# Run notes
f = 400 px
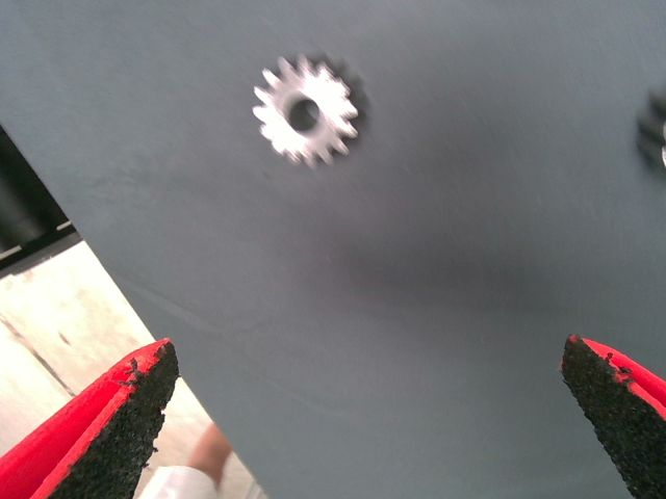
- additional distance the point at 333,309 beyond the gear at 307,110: 2.5 inches.
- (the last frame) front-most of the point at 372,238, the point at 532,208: The point at 532,208.
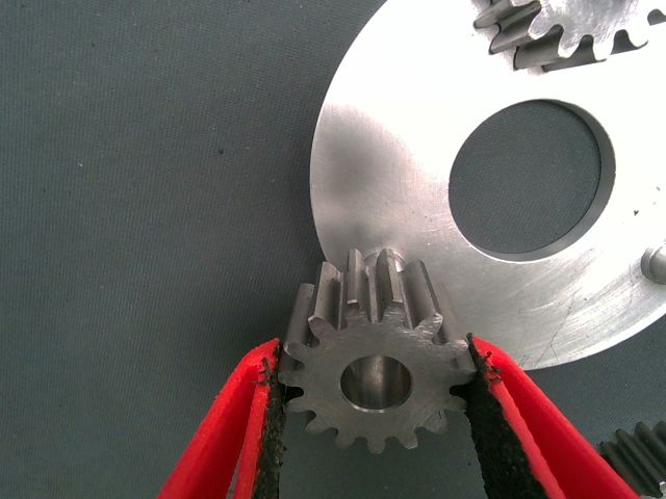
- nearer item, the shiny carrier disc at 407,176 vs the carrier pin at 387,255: The carrier pin.
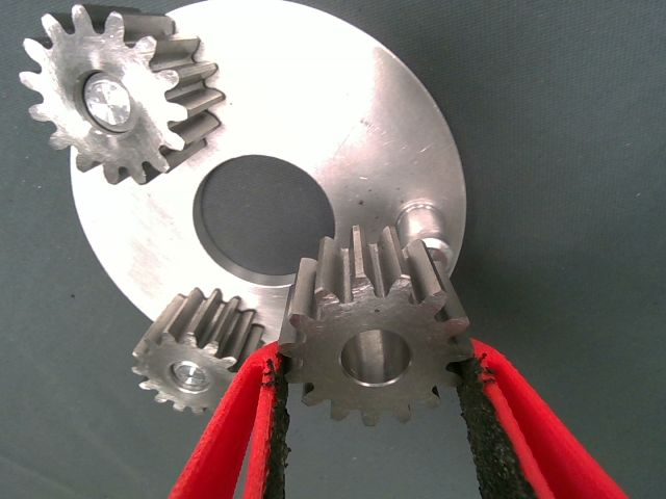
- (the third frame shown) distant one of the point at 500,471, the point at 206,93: The point at 206,93.
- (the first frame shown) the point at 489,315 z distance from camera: 8.0 inches.
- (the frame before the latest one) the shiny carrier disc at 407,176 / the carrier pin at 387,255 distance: 1.4 inches.
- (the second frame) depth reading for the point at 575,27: 3.3 inches.
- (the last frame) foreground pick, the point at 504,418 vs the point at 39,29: The point at 504,418.
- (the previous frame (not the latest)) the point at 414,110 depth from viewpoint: 4.6 inches.
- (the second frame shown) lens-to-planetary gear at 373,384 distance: 3.7 inches.
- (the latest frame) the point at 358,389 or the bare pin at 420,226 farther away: The bare pin at 420,226.
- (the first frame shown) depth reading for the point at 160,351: 3.5 inches.
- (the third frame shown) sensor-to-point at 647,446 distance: 7.5 inches.
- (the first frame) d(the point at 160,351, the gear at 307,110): 4.6 inches.
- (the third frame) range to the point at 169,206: 5.6 inches.
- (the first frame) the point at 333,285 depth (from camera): 8.7 inches.
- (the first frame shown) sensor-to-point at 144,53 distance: 7.4 inches.
